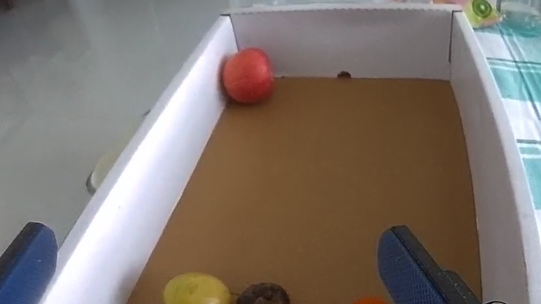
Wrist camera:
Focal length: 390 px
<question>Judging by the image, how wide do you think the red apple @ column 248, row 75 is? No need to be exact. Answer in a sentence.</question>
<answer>The width across the red apple @ column 248, row 75 works out to 7 cm.</answer>
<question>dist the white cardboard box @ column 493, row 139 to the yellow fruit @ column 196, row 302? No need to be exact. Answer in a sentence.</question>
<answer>Between the white cardboard box @ column 493, row 139 and the yellow fruit @ column 196, row 302, the distance is 26 cm.</answer>
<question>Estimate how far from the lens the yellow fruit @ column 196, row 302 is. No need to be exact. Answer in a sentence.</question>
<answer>Looking through the camera, the yellow fruit @ column 196, row 302 is about 26 cm away.</answer>
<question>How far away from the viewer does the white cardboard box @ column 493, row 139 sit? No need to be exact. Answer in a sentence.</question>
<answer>Looking through the camera, the white cardboard box @ column 493, row 139 is about 25 cm away.</answer>
